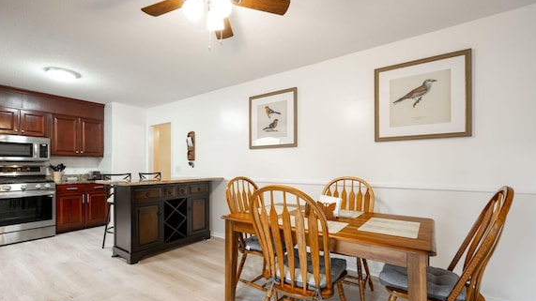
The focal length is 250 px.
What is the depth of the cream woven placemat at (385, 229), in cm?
157.3
